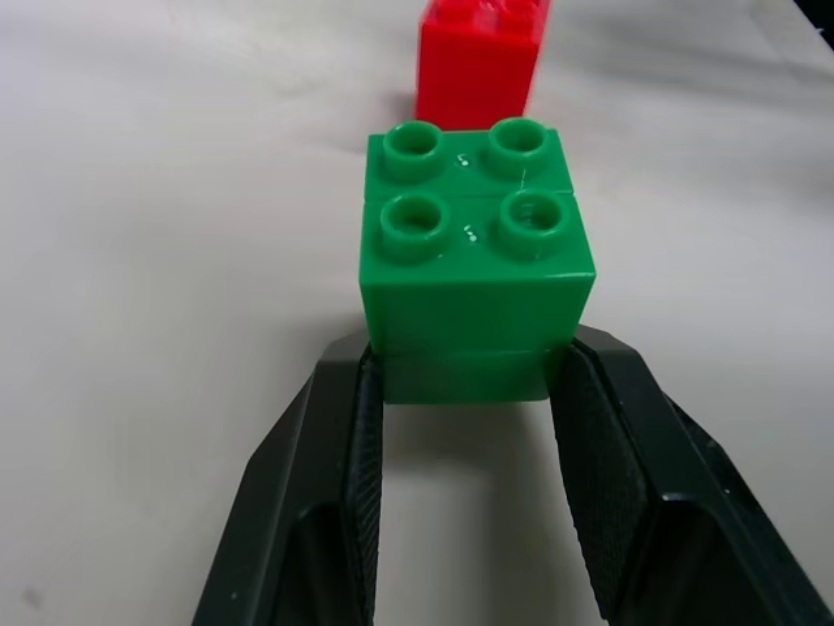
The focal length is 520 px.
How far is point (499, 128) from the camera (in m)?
0.089
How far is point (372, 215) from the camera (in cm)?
8.4
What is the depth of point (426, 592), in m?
0.089
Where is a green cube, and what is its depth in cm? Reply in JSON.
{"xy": [476, 266], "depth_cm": 7.6}
